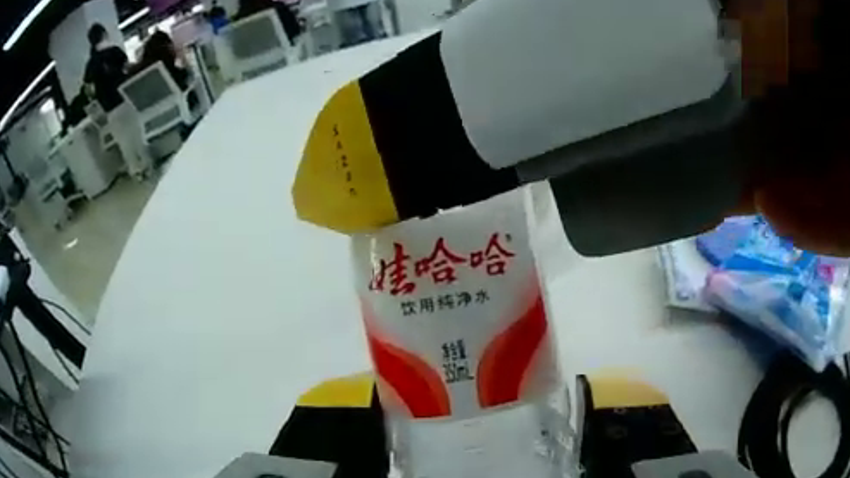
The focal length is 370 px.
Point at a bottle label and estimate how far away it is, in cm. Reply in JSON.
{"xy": [447, 282], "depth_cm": 6.9}
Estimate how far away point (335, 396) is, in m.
0.087
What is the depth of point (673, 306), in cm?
20.2
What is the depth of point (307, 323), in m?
0.240
